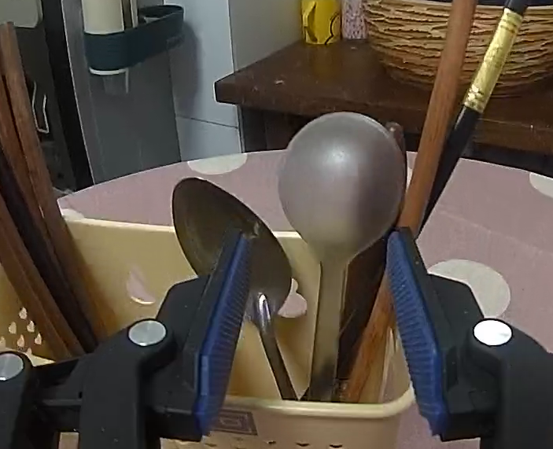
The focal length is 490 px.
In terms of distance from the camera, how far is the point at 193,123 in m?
0.982

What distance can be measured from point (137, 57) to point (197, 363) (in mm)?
738

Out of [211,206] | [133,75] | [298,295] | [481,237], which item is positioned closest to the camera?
[211,206]

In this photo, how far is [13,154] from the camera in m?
0.165

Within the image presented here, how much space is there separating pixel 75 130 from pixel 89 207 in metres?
0.364

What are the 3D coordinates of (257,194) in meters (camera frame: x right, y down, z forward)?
(-0.019, -0.030, 0.491)

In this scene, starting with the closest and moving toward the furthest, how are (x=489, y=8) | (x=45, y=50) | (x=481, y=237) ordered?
1. (x=481, y=237)
2. (x=489, y=8)
3. (x=45, y=50)

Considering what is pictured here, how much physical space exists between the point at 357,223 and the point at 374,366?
5.4 cm

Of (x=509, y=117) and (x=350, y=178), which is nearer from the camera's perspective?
(x=350, y=178)

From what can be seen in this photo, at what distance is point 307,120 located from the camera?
30.84 inches

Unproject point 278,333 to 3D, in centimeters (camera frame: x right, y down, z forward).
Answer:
(0.0, 4.3, 18.6)

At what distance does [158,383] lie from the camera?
0.261ft

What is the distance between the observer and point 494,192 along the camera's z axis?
1.486 feet

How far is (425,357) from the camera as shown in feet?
0.272

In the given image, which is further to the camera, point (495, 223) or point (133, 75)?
point (133, 75)

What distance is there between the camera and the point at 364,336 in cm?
15.3

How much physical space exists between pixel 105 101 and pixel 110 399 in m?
0.829

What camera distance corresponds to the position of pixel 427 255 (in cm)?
39.0

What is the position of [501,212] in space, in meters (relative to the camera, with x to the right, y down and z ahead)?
(0.211, -0.004, 0.423)

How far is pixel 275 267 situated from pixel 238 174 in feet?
1.211

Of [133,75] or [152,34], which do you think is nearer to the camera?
[152,34]

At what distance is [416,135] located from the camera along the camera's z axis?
2.188 ft

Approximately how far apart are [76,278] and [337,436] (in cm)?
12.3
